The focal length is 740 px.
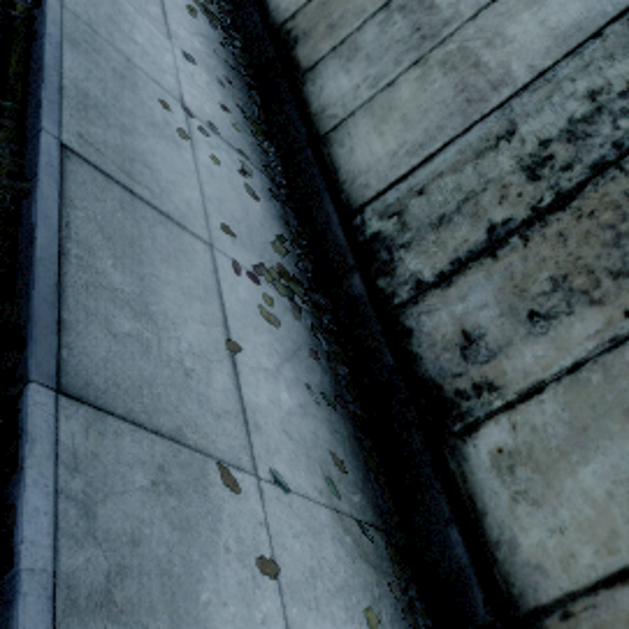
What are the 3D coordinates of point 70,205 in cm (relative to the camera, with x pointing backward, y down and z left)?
(-410, -63, 138)

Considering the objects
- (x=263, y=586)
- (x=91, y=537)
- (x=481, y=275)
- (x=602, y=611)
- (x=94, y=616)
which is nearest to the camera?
(x=94, y=616)

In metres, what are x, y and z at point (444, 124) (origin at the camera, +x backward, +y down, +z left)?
(-6.60, -1.73, -1.15)

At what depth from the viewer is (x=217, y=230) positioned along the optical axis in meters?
5.55

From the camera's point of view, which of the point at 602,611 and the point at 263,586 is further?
the point at 602,611

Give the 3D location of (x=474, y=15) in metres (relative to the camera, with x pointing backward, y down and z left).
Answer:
(-6.97, -2.88, -1.52)

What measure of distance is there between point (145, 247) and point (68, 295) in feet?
3.16

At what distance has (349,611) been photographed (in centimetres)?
413

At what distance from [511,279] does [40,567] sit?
3899 millimetres

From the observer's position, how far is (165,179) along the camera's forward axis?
5.32 metres

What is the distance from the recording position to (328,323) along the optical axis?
621 centimetres

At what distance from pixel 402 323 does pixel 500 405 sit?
112 centimetres

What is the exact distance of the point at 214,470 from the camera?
3.83 metres

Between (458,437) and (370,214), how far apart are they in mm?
2333

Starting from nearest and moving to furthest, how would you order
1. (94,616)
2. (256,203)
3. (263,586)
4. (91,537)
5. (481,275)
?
(94,616) → (91,537) → (263,586) → (481,275) → (256,203)

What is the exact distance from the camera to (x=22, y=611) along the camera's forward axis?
8.21 ft

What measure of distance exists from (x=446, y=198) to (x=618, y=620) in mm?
3356

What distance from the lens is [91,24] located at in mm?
5839

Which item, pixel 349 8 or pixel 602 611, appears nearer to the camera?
pixel 602 611

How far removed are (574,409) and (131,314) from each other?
9.26 feet

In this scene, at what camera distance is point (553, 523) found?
181 inches

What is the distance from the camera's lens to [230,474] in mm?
3864

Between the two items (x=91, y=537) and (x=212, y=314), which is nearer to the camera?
(x=91, y=537)
